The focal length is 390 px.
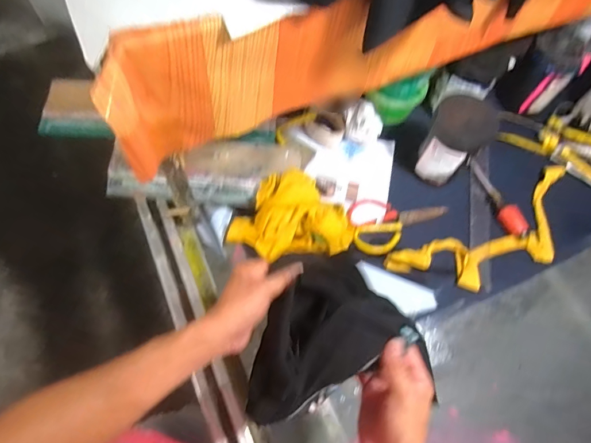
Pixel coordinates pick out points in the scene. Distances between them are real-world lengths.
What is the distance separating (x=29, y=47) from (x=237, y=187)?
5.007 ft

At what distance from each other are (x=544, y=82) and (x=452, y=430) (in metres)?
0.677

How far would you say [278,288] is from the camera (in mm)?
464

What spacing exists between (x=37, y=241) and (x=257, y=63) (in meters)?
1.389

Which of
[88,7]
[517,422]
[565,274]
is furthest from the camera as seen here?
[565,274]

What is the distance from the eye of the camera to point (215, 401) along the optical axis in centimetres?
59.4

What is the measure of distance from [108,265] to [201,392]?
1015 millimetres

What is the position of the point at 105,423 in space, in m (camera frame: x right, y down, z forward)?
(-0.188, 0.199, 0.385)

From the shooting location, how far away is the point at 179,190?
613 mm

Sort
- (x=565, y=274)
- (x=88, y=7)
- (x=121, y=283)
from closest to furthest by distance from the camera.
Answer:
(x=88, y=7), (x=565, y=274), (x=121, y=283)

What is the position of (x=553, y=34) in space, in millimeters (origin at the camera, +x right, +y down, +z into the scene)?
(500, -364, 766)

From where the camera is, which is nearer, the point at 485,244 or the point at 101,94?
the point at 101,94

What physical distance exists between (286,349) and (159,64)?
0.327 m

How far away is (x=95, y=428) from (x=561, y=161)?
0.938 metres

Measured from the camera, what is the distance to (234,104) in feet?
1.628

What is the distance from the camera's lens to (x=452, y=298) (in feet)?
2.314

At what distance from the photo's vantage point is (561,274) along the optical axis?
73.3 centimetres

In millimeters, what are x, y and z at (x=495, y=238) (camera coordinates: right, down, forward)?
(382, 32, 752)

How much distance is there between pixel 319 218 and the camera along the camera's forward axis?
2.157 feet

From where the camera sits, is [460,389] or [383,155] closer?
[460,389]

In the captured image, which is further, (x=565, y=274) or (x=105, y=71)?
(x=565, y=274)

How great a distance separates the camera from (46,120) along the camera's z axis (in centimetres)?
75.0

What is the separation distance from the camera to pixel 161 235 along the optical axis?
707 mm
